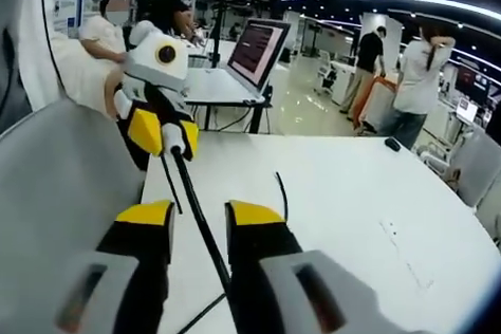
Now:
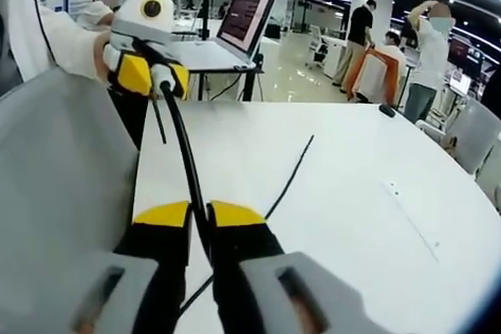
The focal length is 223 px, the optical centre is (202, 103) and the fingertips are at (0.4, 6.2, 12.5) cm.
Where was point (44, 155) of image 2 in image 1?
[51, 183]
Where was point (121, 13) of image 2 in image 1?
[135, 54]
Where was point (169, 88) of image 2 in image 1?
[179, 151]
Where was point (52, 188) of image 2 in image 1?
[57, 214]
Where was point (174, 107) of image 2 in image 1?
[183, 168]
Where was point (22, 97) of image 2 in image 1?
[31, 127]
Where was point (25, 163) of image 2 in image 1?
[33, 191]
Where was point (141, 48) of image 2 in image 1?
[152, 95]
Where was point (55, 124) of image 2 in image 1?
[63, 152]
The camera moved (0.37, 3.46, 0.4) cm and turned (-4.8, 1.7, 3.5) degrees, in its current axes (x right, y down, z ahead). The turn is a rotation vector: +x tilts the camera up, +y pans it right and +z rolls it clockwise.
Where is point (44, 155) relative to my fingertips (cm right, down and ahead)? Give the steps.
In image 1: (51, 183)
Lens distortion: too large to triangulate
Estimated depth ≈ 23.5 cm
Right of the camera ≈ -20.9 cm
Down from the camera ≈ 7.0 cm
From the fingertips = (right, down, depth) - fingertips = (-20.9, 7.0, 23.5) - (0.4, 6.2, 12.5) = (-21.3, 0.8, 11.0) cm
Is that point where the fingertips would close? no
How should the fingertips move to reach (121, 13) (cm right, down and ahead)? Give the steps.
In image 1: (135, 54)
Lens distortion: too large to triangulate
Estimated depth ≈ 23.4 cm
Right of the camera ≈ -9.6 cm
Down from the camera ≈ -10.5 cm
From the fingertips = (right, down, depth) - fingertips = (-9.6, -10.5, 23.4) - (0.4, 6.2, 12.5) = (-10.0, -16.7, 10.9) cm
Is that point where the fingertips would close? no
